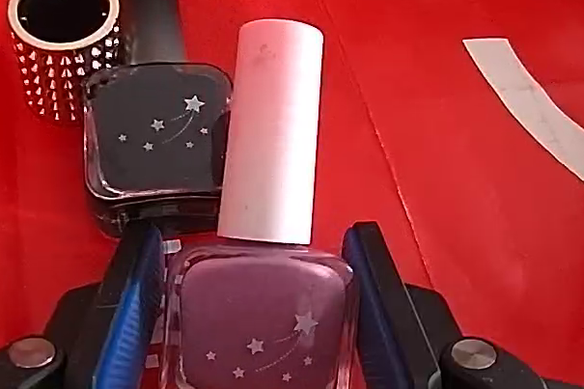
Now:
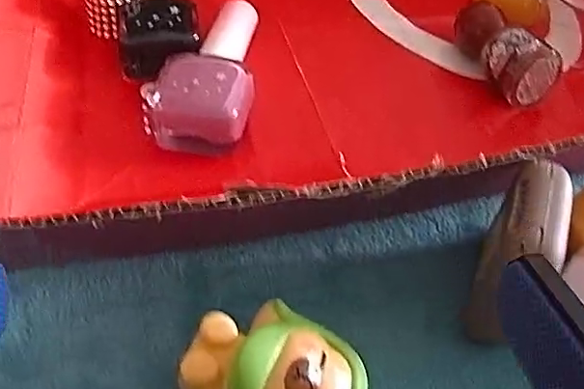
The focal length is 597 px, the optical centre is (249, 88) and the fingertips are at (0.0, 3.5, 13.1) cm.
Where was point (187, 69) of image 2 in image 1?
[227, 282]
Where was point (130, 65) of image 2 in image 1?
[110, 220]
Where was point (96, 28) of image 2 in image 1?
[37, 108]
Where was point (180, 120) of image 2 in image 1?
out of view
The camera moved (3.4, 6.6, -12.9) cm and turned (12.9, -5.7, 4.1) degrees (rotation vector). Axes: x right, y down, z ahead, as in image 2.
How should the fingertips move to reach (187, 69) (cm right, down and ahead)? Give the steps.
Match in image 1: (227, 282)
Lens distortion: small
With the camera's turn undone = (227, 282) rotated by (-12.9, 5.7, -4.1) degrees = (308, 445)
Shift in y = 445 - 69 = 376 px
Pixels from centre = 445 - 88 = 357 px
Depth = (focal length * move down - pixels from centre * move ahead) / shift = (597 * 6.6 - 357 * (-12.9)) / 376 = (3940.2 - (-4605.3)) / 376 = 8545.5 / 376 = 22.7 cm
Right of the camera = (x - centre x) * depth / focal length = (187 - 249) * 22.7 / 597 = -2.4 cm
Down from the camera = (y - centre y) * depth / focal length = (69 - 88) * 22.7 / 597 = -0.7 cm
From the fingertips = (right, down, depth) - fingertips = (-2.4, -0.7, 22.7) - (0.0, 3.5, 13.1) = (-2.4, -4.2, 9.6) cm
Between the fingers? no
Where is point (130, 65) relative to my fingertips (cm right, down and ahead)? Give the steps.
Match in image 1: (110, 220)
Lens distortion: small
With the camera's turn undone = (110, 220) rotated by (-12.9, 5.7, -4.1) degrees = (178, 376)
Shift in y = 376 - 65 = 311 px
Pixels from centre = 376 - 88 = 288 px
Depth = (focal length * move down - pixels from centre * move ahead) / shift = (597 * 6.6 - 288 * (-12.9)) / 311 = (3940.2 - (-3715.2)) / 311 = 7655.4 / 311 = 24.6 cm
Right of the camera = (x - centre x) * depth / focal length = (130 - 249) * 24.6 / 597 = -4.9 cm
Down from the camera = (y - centre y) * depth / focal length = (65 - 88) * 24.6 / 597 = -0.9 cm
From the fingertips = (right, down, depth) - fingertips = (-4.9, -0.9, 24.6) - (0.0, 3.5, 13.1) = (-4.9, -4.4, 11.5) cm
Between the fingers? no
